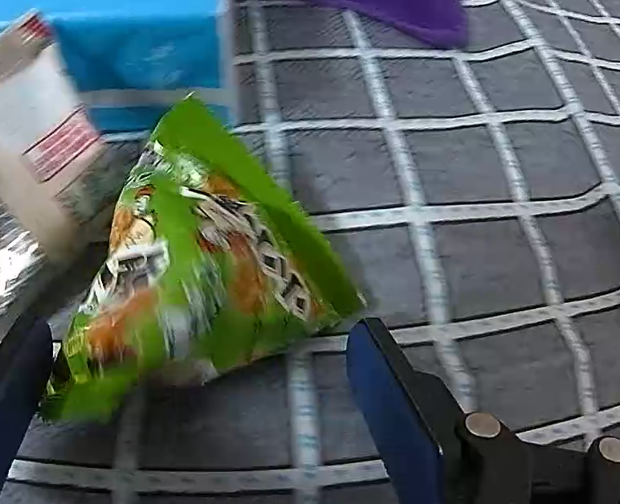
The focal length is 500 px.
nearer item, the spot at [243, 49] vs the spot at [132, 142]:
The spot at [132, 142]
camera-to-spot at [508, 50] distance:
19.9 cm
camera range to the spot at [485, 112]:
18.1 cm
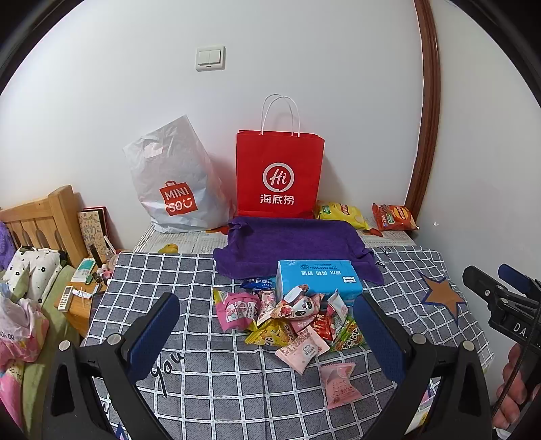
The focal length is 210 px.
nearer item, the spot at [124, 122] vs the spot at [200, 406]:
The spot at [200, 406]
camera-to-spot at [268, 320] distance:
29.3 cm
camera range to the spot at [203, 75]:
46.9 cm
